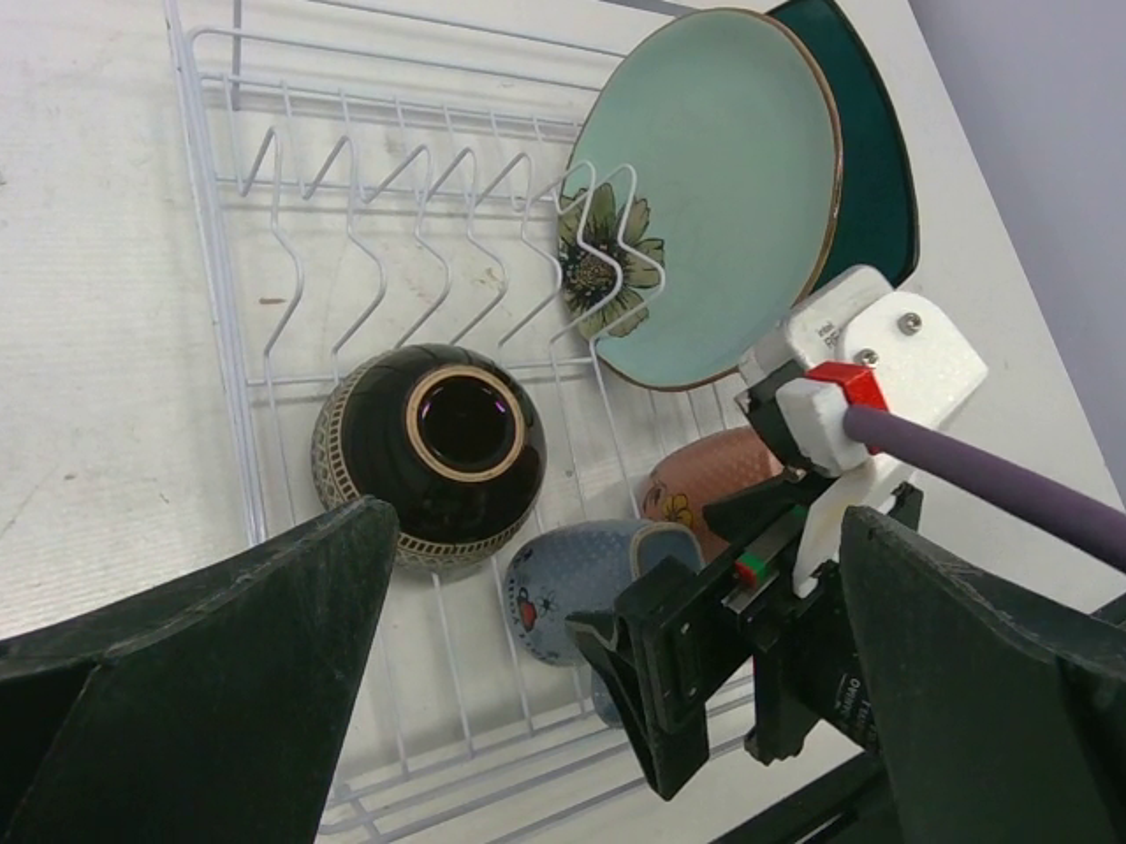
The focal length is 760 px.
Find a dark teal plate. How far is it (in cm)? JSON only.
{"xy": [878, 210], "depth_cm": 36.8}
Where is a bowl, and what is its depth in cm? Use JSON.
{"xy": [428, 438], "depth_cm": 32.2}
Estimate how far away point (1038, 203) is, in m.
0.799
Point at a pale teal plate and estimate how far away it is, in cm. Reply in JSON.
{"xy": [713, 113], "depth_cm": 39.7}
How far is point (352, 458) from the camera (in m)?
0.326
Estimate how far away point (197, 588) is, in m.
0.096
